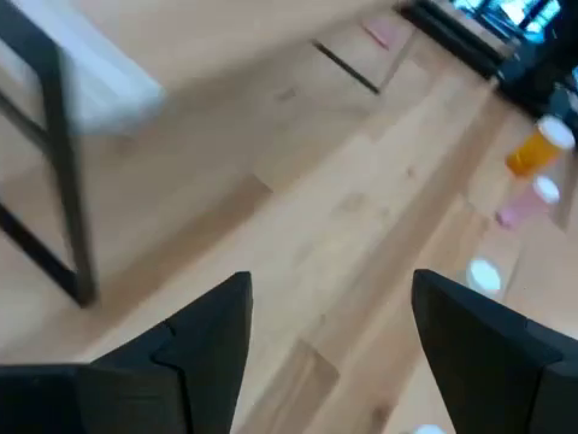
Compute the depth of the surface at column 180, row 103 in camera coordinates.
roughly 171 millimeters
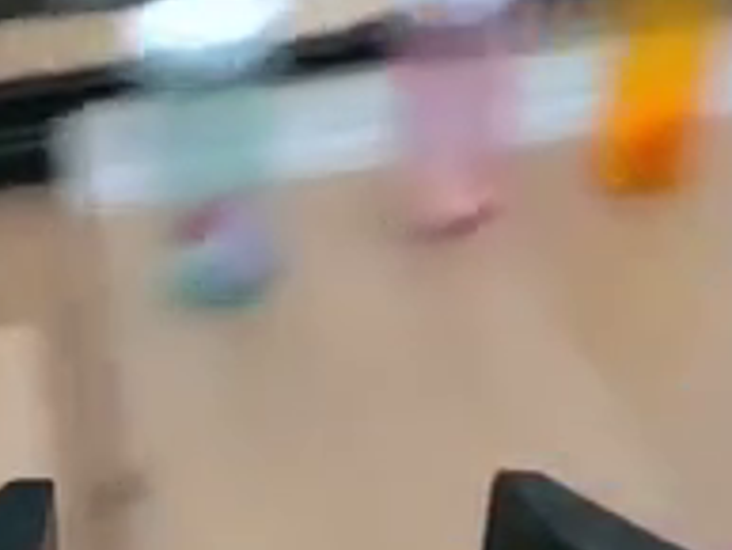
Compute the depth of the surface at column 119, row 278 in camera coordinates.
roughly 267 millimeters
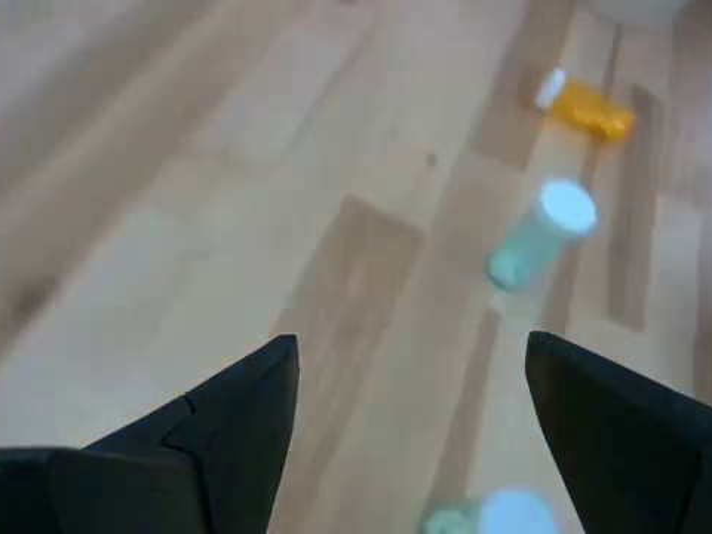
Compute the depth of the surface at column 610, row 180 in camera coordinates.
roughly 308 millimeters
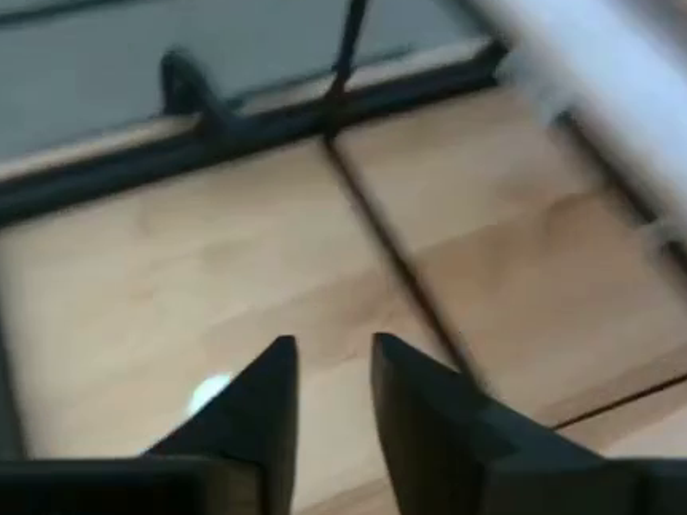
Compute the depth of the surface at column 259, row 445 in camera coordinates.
roughly 61 millimeters
